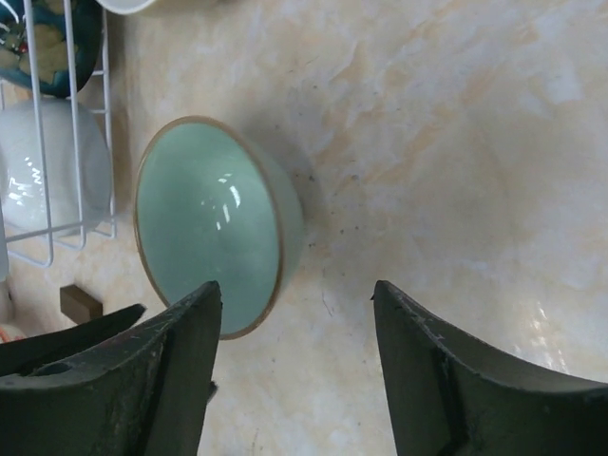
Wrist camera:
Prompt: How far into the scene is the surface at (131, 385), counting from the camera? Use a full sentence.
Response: The z-distance from the camera to the surface at (131, 385) is 7 cm.

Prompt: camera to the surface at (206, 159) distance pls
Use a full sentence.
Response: Along the camera's viewing axis, the surface at (206, 159) is 24 cm out.

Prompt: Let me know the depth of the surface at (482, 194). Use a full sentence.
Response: The depth of the surface at (482, 194) is 20 cm.

